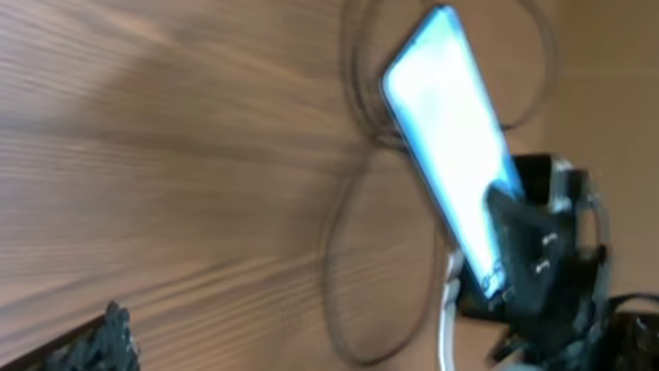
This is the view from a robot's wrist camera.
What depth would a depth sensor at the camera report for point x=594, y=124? Around 95 centimeters
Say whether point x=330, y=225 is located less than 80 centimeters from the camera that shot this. Yes
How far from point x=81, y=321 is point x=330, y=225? Around 24 centimeters
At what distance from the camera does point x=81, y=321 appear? Around 34 centimeters
